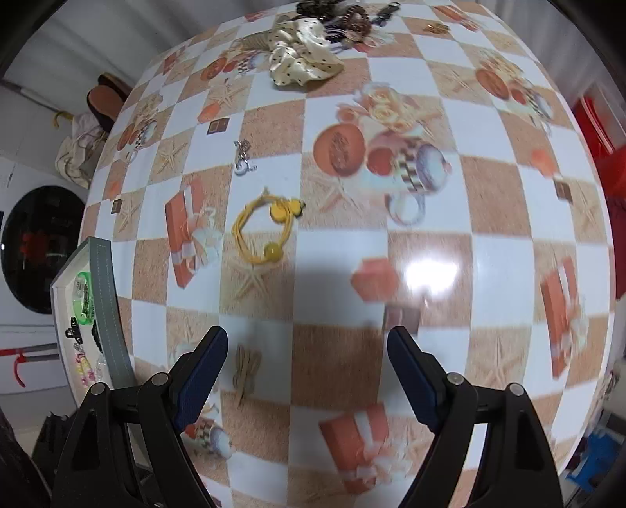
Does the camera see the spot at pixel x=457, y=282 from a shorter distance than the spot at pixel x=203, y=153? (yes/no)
yes
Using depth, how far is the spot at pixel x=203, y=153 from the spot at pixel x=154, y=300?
6.2 inches
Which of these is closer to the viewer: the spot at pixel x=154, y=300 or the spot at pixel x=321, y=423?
the spot at pixel x=321, y=423
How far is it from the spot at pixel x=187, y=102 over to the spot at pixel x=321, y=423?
15.1 inches
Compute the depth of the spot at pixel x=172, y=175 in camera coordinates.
8.6 inches
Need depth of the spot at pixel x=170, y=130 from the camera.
9.2 inches
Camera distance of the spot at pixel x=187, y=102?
9.2 inches
